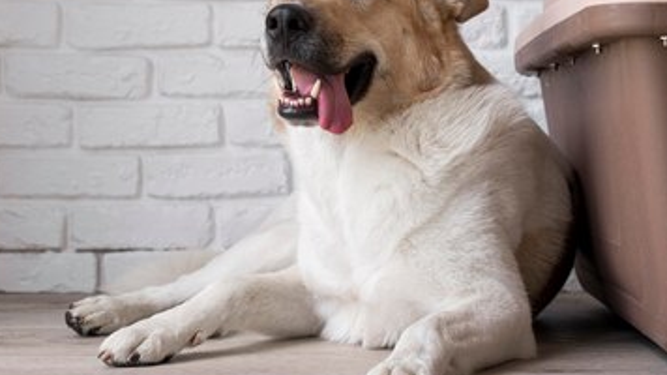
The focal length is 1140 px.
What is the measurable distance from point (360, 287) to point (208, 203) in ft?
2.52

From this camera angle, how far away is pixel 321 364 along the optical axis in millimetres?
1707

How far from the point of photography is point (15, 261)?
2566mm

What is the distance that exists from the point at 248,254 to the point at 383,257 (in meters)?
0.46

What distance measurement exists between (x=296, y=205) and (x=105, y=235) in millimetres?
585

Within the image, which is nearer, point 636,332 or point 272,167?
point 636,332

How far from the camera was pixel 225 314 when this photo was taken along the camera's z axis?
1841mm

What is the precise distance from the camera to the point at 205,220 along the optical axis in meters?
2.55

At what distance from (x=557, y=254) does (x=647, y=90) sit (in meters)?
0.64

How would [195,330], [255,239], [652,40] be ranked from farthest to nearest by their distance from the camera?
[255,239] → [195,330] → [652,40]

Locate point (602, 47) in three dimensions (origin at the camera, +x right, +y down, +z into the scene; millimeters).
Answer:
(380, -197, 1584)

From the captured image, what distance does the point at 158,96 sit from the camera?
252 cm

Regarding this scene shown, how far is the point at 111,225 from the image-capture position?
2560mm

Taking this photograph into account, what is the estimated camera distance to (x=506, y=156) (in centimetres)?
189

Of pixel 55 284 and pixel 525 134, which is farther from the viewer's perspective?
pixel 55 284

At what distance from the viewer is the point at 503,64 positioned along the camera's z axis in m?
2.49

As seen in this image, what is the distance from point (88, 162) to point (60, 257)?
0.22 m

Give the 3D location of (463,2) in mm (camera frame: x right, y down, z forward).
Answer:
(223, -316, 1929)

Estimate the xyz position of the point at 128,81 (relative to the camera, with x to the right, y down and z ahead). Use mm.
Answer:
(-449, -233, 2513)

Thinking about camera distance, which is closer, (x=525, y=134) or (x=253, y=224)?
(x=525, y=134)

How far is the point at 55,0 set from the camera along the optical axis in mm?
2516

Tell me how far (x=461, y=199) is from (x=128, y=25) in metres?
1.02

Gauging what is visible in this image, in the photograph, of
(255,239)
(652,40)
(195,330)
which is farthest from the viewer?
(255,239)
